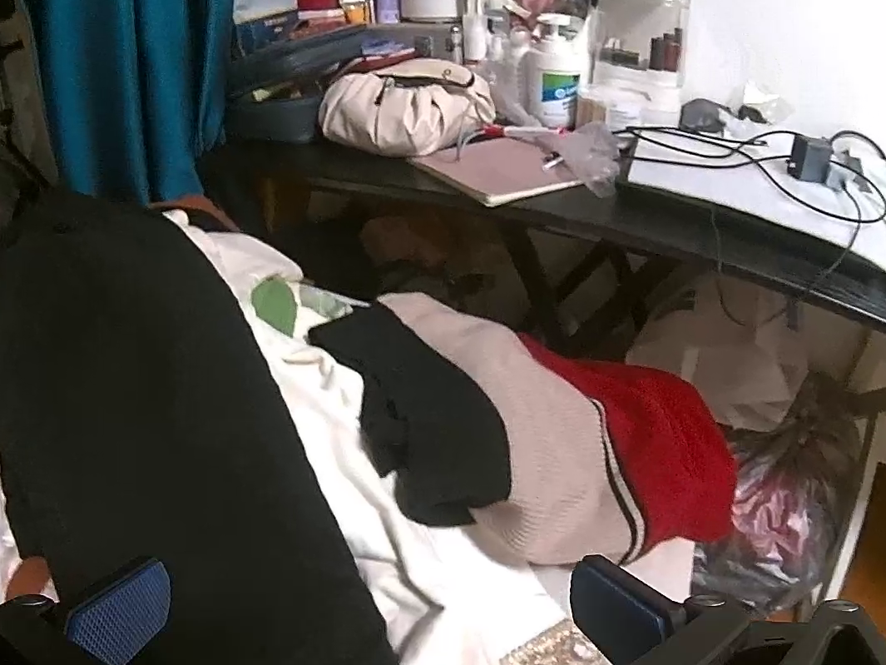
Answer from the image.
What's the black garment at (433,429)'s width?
Around 4.1 in, I'd say.
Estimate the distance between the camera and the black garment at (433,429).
That's 18.7 in.
